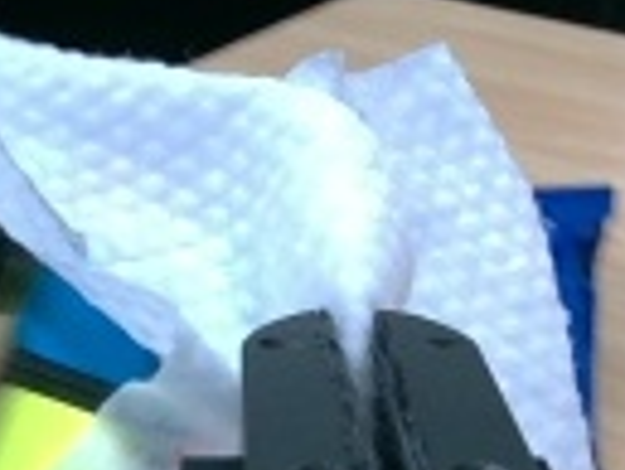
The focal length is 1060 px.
From the camera, how far is the spot at column 375, row 302, in mm? Answer in a sentence.
Answer: It's about 115 mm away.
Guess how far the spot at column 356, row 176 is from the lens. Use mm. Answer in a sentence.
Answer: Its depth is about 129 mm.
What is the depth value of the spot at column 181, row 210, in mm? Tell me briefly.
Answer: Around 142 mm.
How far would I have to move to get from the spot at column 181, row 210 to the spot at column 16, row 181 in a straight line, in mm? Answer in a sentence.
Answer: I'd say 31 mm.
Is the spot at column 297, row 181 located more distant from the camera compared to the spot at column 36, row 79?
Answer: No
Depth to the spot at column 612, row 12, please. Use mm. Answer in a sentence.
Answer: That's 1512 mm.
